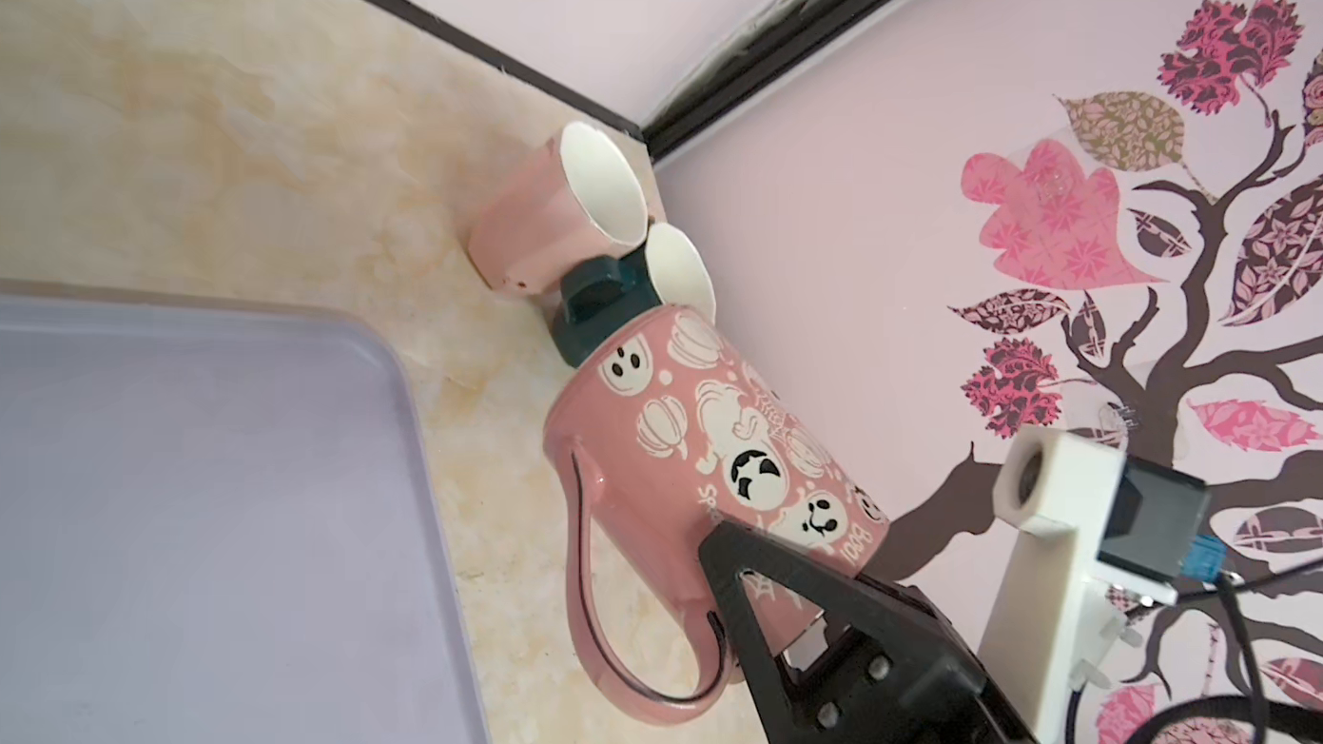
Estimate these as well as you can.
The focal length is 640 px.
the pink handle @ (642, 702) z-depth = 0.200 meters
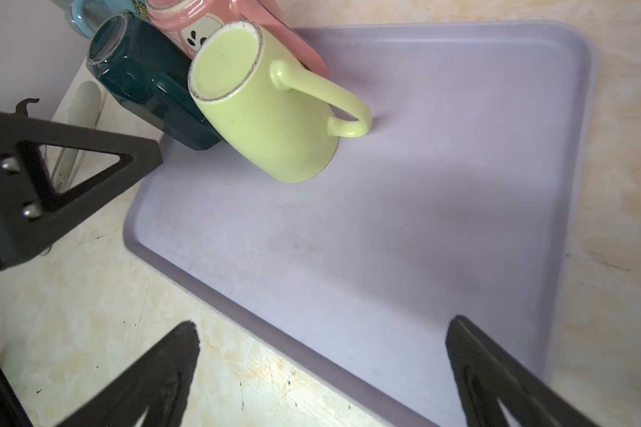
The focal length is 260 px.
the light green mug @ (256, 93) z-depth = 0.153 meters
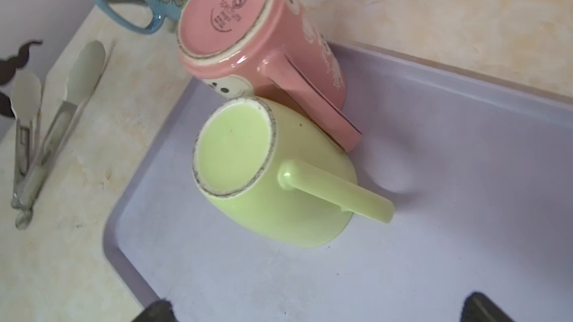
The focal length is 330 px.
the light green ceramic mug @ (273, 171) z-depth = 0.176 meters
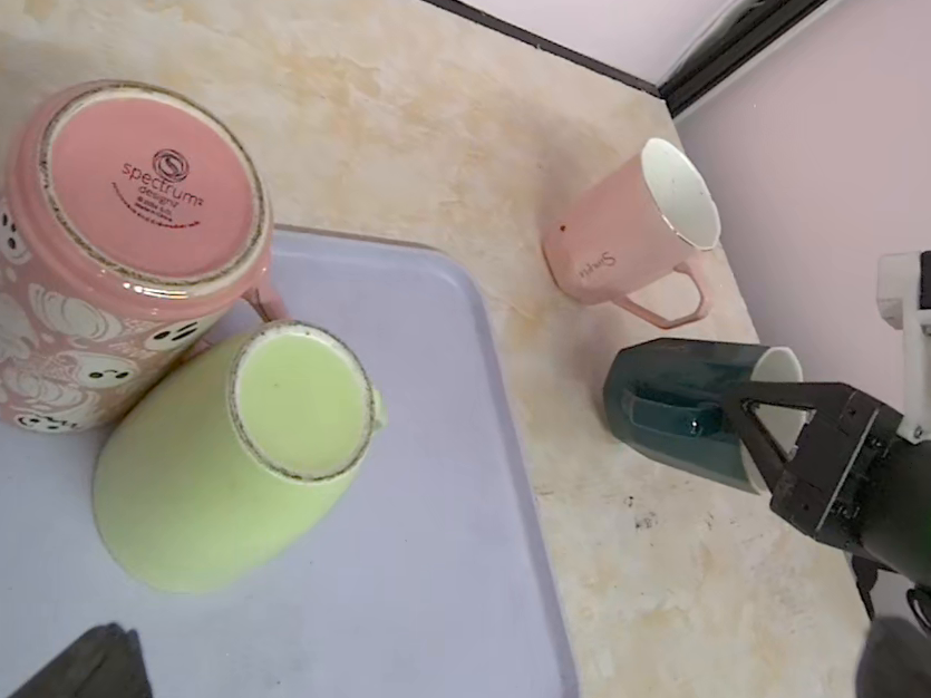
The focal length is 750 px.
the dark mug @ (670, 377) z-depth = 0.481 meters
